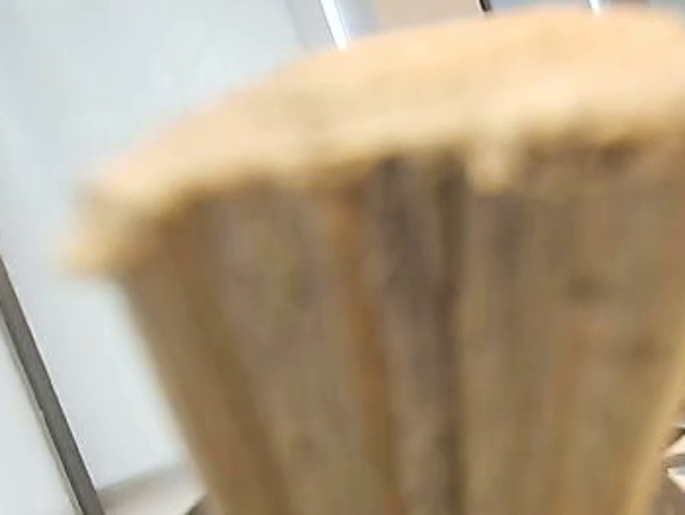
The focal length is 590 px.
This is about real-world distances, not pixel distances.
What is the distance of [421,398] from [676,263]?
2.4 centimetres

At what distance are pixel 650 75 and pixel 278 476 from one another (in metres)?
0.045

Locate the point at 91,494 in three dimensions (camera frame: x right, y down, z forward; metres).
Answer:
(-0.576, 0.551, 1.428)

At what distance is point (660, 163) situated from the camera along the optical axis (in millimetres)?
44

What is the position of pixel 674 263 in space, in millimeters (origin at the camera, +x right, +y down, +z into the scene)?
(26, 0, 44)

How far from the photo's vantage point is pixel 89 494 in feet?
4.673

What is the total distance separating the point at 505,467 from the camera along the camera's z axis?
48mm

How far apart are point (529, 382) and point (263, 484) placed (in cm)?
2.5

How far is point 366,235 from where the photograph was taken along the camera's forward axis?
5.0 cm

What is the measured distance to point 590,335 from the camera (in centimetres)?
4.8

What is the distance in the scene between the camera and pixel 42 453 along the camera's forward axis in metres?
1.403

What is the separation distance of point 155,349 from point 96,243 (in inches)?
0.40

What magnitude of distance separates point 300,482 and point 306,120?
3.2 centimetres

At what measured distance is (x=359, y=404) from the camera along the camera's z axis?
0.166ft

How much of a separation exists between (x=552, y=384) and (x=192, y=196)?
34mm

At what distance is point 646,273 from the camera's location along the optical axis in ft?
0.150

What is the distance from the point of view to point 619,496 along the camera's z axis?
48 millimetres

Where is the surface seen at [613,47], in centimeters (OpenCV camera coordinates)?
(2.2, -1.7, 4.9)
